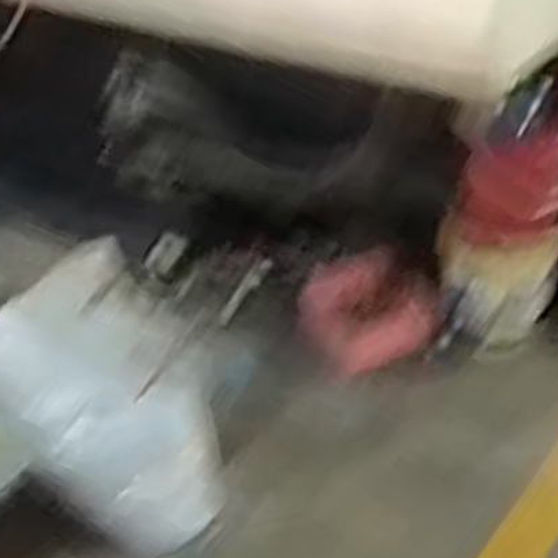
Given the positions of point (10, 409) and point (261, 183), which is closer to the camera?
point (10, 409)

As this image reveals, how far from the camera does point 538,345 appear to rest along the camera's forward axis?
227.3 centimetres

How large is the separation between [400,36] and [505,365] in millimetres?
916

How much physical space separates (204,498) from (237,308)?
74.2 cm

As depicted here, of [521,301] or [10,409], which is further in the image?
[521,301]

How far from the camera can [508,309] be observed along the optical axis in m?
2.20

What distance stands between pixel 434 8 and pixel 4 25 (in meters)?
1.11

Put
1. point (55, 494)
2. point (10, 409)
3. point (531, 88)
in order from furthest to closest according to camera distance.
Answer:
point (531, 88)
point (55, 494)
point (10, 409)

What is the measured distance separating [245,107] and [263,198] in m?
0.25

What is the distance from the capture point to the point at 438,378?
7.042 feet

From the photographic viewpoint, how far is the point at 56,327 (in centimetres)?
165.2

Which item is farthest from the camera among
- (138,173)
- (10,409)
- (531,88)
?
(138,173)

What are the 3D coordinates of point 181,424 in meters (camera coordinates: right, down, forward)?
(-0.190, 0.284, 1.796)

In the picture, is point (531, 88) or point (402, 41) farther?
point (531, 88)

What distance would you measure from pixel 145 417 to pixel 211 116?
867 millimetres

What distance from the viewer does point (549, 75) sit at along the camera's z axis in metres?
2.14

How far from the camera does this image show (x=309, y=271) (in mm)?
2500

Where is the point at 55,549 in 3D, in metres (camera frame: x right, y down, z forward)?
(-0.435, 0.525, 1.789)

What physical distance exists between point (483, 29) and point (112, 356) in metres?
0.88

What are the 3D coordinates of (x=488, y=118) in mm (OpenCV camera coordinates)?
(465, -355, 2066)

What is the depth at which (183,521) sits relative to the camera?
1.81m

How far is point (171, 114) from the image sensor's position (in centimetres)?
224.5

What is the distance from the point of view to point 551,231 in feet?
6.93
